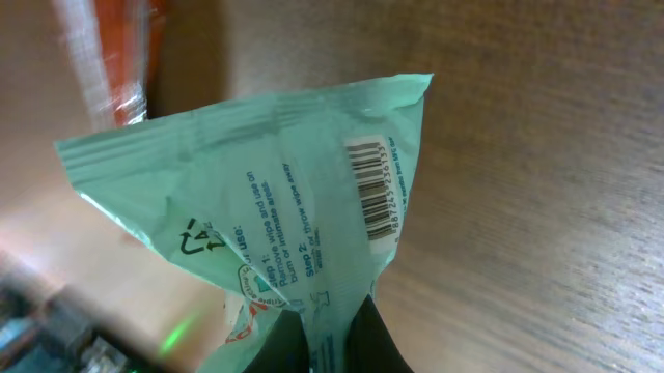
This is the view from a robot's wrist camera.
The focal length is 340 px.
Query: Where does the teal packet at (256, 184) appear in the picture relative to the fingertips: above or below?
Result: above
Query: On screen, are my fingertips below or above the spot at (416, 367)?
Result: above
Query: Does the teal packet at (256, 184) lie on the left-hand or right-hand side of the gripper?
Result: left
